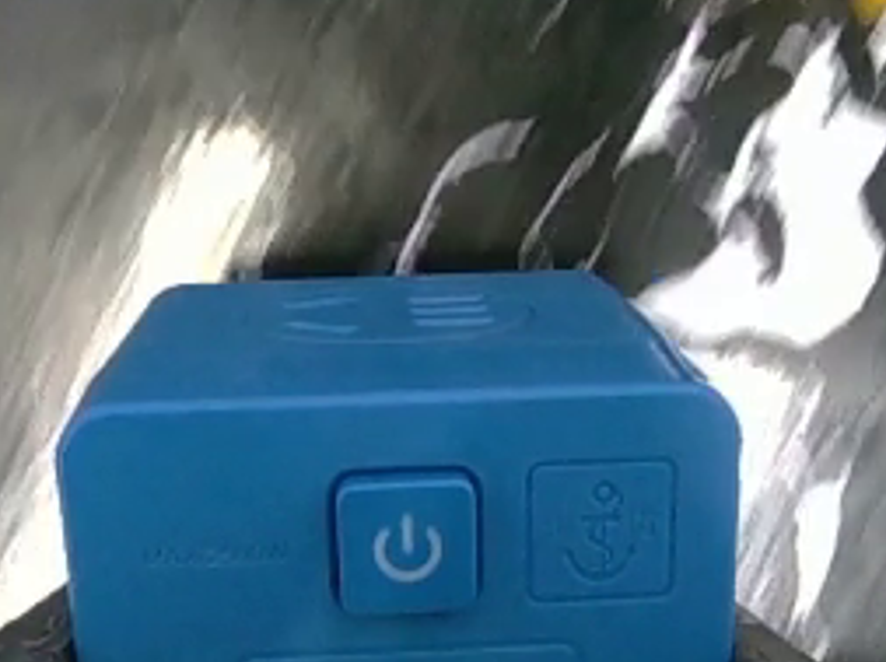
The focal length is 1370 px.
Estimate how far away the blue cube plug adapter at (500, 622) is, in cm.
12.1
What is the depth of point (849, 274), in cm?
19.2
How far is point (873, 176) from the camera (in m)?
0.189
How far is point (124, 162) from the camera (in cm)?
19.2
